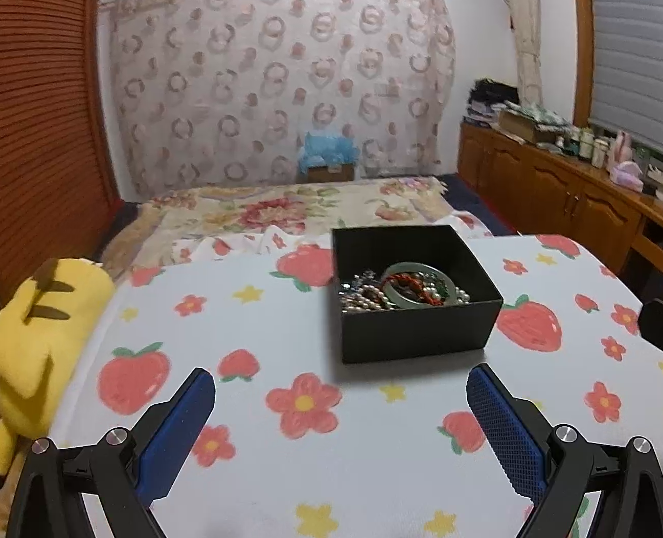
In terms of distance from the camera, by what margin does the point at [181, 43] exceed the point at [353, 479]? (Unit: m) Digits only.
Answer: 1.26
What's the range from the camera to the point at [513, 143]? (Unit: m) Digits only.
Answer: 1.50
which one is more distant the point at [478, 403] or the point at [461, 74]
Answer: point at [461, 74]
What's the 3D distance the point at [470, 66] to the point at [353, 479]? (Unit: m) Digits only.
Answer: 2.43
Is the point at [113, 166] less than 4 m out from the lens? Write 1 for yes and 0 for no.
Answer: 1
Less than 0.9 m from the camera: is that where the point at [470, 66] is? Write 1 for yes and 0 for no.
Answer: 0
